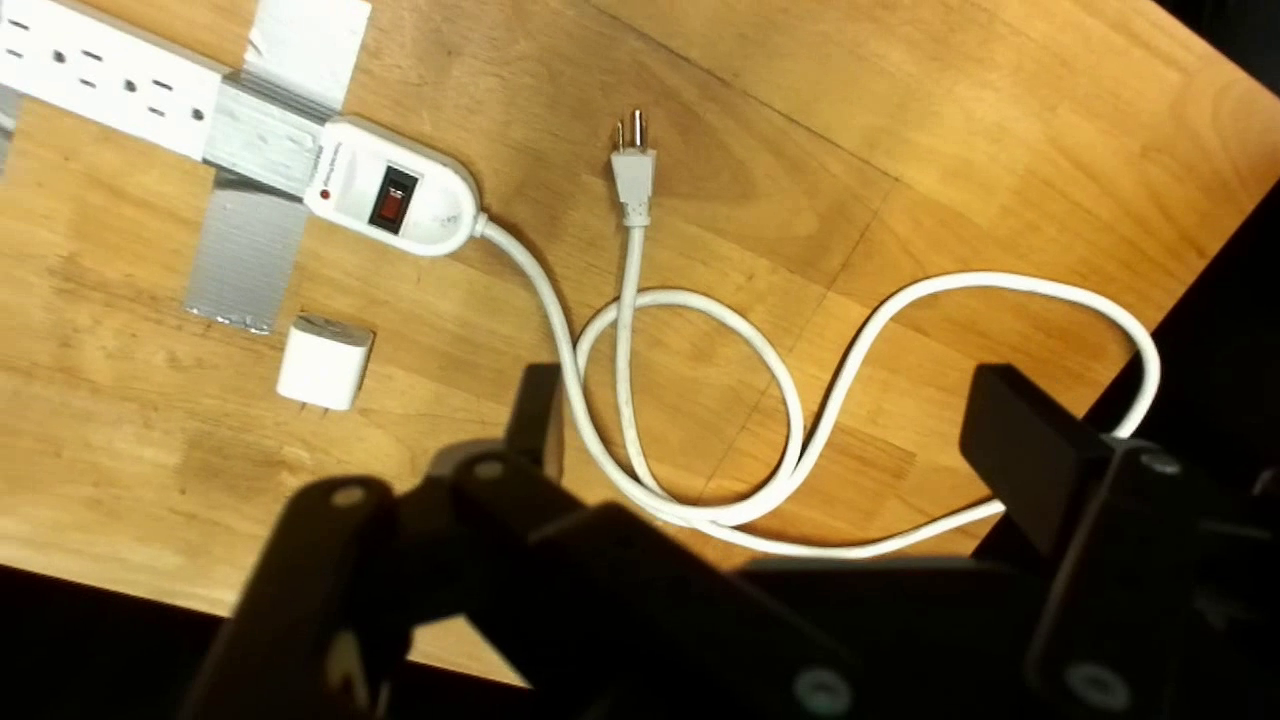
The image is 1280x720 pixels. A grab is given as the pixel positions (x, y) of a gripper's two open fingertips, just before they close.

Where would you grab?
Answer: [[274, 339], [385, 371]]

